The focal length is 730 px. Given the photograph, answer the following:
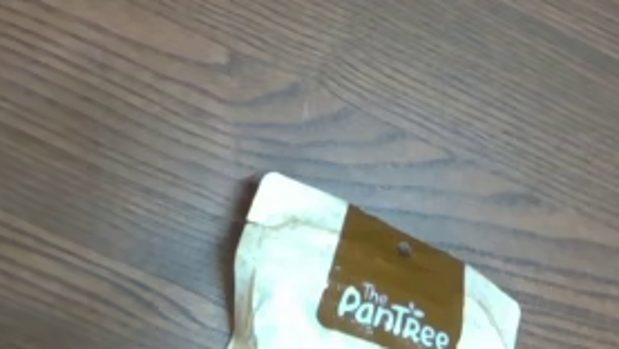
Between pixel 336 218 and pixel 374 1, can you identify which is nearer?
pixel 336 218

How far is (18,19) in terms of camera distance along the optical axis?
0.360 metres

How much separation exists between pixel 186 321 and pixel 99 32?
0.501 feet

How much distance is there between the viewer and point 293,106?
0.387m

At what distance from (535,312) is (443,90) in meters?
0.130

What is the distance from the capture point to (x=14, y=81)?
35.5cm

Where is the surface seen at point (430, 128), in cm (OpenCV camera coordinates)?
(6.3, -2.3, 40.4)

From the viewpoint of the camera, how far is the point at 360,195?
389 millimetres

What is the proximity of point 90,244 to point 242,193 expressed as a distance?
8.1 cm

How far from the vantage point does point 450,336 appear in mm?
336

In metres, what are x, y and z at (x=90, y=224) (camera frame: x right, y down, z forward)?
(-0.110, 0.025, 0.354)

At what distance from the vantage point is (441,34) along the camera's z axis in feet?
1.354

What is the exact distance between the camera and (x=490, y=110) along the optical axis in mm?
413

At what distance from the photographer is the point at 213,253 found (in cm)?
36.6

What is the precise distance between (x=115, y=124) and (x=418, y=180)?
0.533 ft

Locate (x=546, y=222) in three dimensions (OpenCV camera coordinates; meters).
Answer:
(0.129, 0.027, 0.412)

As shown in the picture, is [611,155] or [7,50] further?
[611,155]

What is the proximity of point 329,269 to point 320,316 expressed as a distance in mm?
22

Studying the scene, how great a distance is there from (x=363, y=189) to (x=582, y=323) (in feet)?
0.471

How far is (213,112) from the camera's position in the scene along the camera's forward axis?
37.7cm

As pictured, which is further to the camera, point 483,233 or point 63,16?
point 483,233
